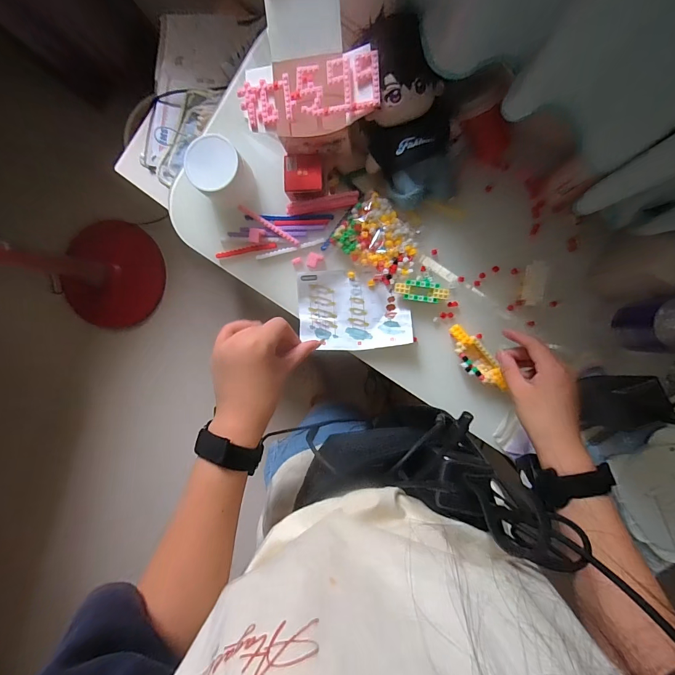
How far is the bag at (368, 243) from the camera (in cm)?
49.6
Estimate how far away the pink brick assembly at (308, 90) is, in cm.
41.9
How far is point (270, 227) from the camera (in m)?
0.519
